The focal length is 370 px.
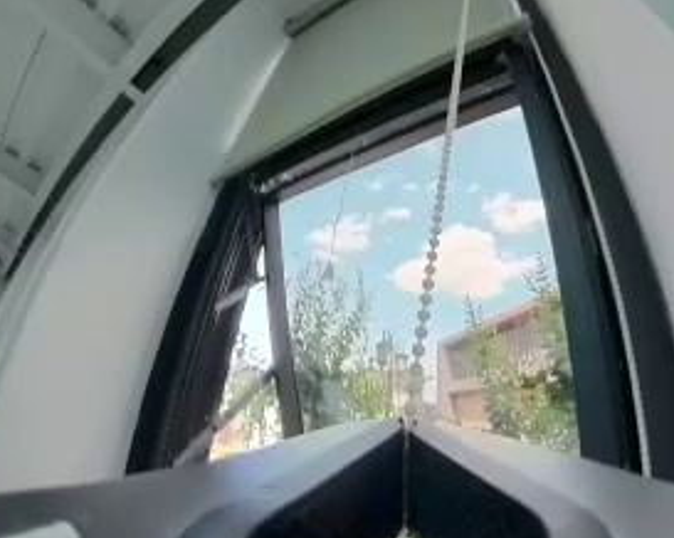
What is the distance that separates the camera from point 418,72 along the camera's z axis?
0.560m

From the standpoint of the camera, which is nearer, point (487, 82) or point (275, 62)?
point (487, 82)

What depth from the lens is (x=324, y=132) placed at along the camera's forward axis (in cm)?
73.8

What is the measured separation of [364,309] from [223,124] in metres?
0.587

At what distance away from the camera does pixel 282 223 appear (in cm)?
92.5

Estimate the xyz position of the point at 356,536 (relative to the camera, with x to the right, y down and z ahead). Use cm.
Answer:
(0.3, 6.7, 8.4)

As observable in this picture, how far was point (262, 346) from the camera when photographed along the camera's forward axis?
0.851 m

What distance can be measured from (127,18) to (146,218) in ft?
4.993

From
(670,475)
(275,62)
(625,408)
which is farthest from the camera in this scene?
(275,62)

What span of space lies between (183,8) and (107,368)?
139.4 centimetres

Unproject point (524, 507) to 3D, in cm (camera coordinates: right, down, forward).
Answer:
(3.3, 4.6, 5.8)

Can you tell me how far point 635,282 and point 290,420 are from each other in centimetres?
73.9

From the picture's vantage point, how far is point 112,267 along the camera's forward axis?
639 millimetres

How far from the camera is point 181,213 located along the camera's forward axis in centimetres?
77.6

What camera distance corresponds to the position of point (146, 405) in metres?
0.627

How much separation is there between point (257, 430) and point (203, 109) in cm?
74.8

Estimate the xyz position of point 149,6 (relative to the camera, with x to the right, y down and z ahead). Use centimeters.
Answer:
(-91.8, -117.7, 145.4)

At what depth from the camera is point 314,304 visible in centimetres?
80.6

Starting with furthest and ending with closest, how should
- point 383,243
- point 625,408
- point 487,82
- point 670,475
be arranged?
point 383,243
point 487,82
point 625,408
point 670,475

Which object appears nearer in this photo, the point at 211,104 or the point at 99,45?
the point at 211,104

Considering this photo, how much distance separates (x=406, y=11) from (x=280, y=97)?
368 mm

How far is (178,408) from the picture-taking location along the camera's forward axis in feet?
2.095

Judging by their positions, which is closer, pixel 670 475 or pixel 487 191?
pixel 670 475
